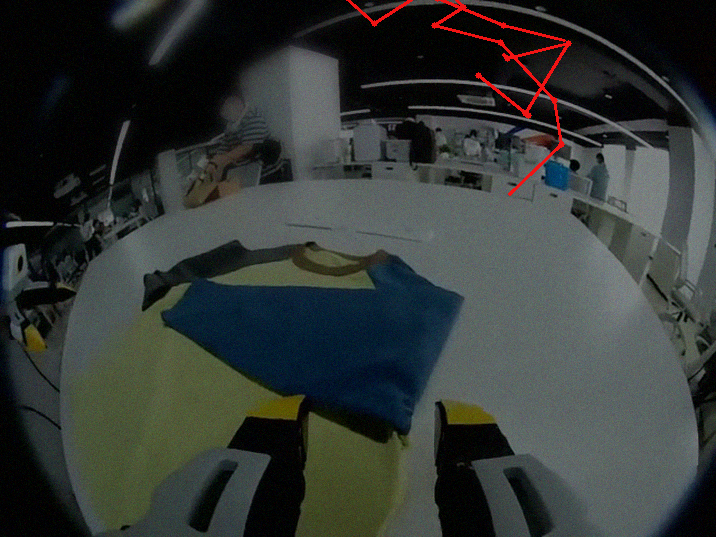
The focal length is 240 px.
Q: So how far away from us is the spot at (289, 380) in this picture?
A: 14.7 cm.
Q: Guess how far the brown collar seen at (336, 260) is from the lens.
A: 29.9 cm.
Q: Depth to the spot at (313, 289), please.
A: 24.0 cm.
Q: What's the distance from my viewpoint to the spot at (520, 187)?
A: 160.0 cm.
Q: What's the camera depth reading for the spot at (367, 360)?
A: 15.8 cm.
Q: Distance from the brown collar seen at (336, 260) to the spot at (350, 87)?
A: 552.6 cm.
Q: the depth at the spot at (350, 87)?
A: 370.6 cm.
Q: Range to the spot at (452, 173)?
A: 411.7 cm.
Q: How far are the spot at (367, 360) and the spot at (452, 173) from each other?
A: 492.3 cm.
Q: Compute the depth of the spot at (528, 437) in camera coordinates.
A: 9.9 cm.
